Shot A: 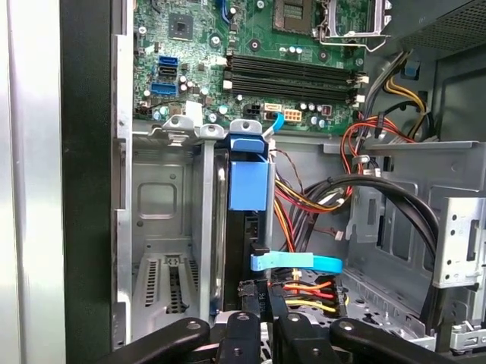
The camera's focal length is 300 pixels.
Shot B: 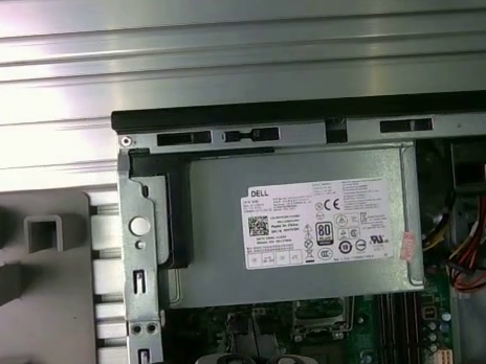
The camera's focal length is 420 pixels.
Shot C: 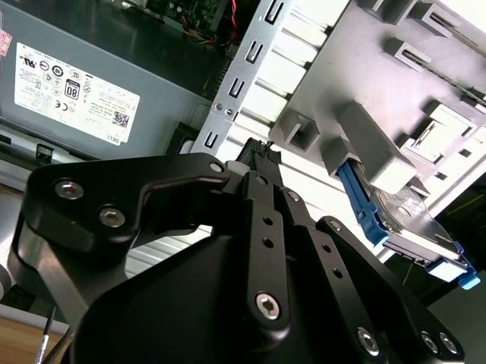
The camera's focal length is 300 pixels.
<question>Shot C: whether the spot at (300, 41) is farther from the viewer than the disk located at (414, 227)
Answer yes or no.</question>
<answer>yes</answer>
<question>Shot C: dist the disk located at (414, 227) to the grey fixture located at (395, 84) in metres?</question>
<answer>0.162</answer>
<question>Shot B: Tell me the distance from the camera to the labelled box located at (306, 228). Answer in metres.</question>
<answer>0.216</answer>
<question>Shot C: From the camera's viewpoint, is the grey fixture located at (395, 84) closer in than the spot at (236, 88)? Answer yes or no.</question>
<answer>no</answer>
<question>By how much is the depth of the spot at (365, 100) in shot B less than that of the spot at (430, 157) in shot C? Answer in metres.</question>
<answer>0.154</answer>
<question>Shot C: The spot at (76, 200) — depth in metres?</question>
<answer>0.071</answer>
